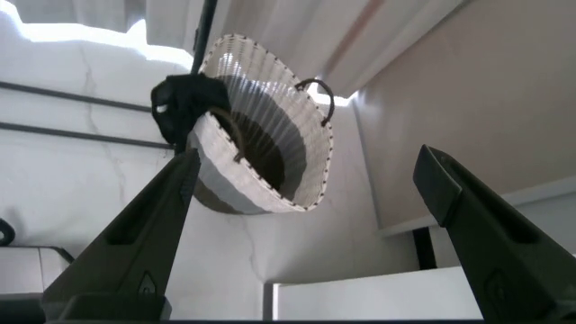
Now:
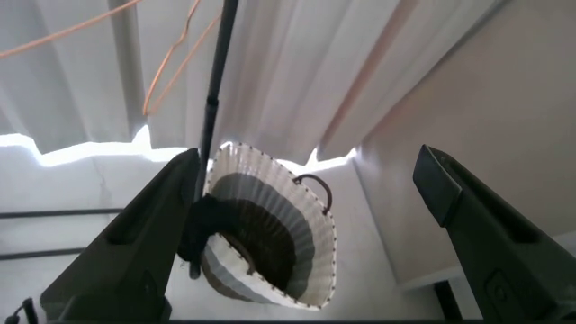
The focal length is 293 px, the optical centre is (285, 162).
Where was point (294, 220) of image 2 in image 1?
[289, 137]
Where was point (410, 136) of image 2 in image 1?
[420, 80]
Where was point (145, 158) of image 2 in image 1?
[138, 54]
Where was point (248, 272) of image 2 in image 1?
[236, 159]
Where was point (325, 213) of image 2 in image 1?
[324, 124]
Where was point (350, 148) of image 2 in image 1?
[353, 91]
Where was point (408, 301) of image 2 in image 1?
[386, 246]
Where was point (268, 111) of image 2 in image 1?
[278, 20]
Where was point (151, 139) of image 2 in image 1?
[147, 31]
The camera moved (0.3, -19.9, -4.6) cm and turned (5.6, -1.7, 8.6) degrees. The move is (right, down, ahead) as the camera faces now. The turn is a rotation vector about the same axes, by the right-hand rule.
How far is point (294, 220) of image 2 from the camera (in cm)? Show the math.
Same point in image 1: (289, 137)
Lens distortion: small
Corrected for the turn = (289, 137) rotated by (-5.6, 1.7, -8.6) degrees = (296, 165)
Parallax in y = 165 - 220 = -55 px
Pixels from centre = 165 - 162 = 3 px
Depth = (focal length * move down - pixels from centre * move ahead) / parallax = (293 * (-19.9) - 3 * (-4.6)) / (-55) = (-5830.7 - (-13.8)) / (-55) = -5816.9 / (-55) = 105.8 cm
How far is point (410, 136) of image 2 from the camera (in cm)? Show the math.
Same point in image 1: (420, 80)
Lens distortion: small
Corrected for the turn = (420, 80) rotated by (-5.6, 1.7, -8.6) degrees = (415, 90)
Parallax in y = 90 - 136 = -46 px
Pixels from centre = 90 - 162 = -72 px
Depth = (focal length * move down - pixels from centre * move ahead) / parallax = (293 * (-19.9) - (-72) * (-4.6)) / (-46) = (-5830.7 - 331.2) / (-46) = -6161.9 / (-46) = 134.0 cm
